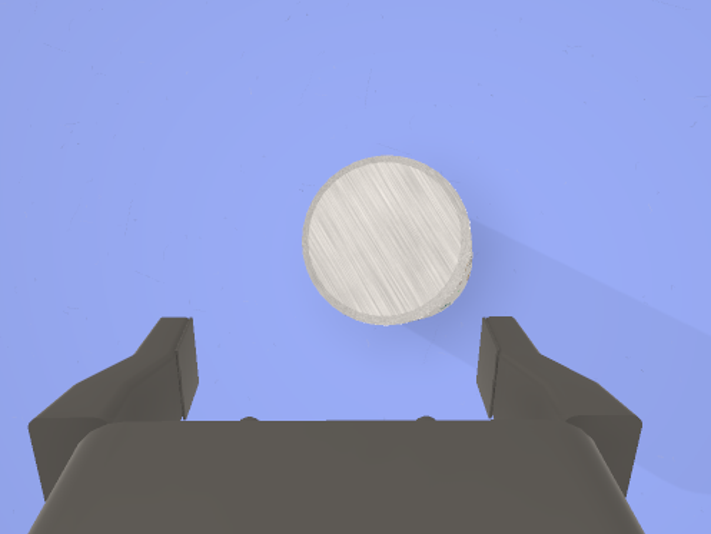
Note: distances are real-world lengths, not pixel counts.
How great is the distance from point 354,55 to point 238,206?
12.1cm

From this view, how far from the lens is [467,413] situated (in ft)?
1.194

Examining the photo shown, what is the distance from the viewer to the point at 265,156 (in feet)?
1.300

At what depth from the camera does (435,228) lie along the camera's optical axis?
0.263 meters

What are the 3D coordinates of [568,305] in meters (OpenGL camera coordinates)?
(0.121, -0.022, -0.357)

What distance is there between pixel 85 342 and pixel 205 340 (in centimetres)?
8.4

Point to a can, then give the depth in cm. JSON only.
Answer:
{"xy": [388, 241], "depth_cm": 26.7}

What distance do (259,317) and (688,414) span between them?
24.8 centimetres

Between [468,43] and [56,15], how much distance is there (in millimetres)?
288

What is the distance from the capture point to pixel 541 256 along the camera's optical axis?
0.361 metres

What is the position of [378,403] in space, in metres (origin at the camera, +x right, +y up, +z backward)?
(0.013, -0.080, -0.374)

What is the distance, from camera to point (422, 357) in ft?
1.215

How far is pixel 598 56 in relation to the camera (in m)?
0.362

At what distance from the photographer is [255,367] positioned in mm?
389

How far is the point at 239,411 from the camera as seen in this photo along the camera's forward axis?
1.277 ft
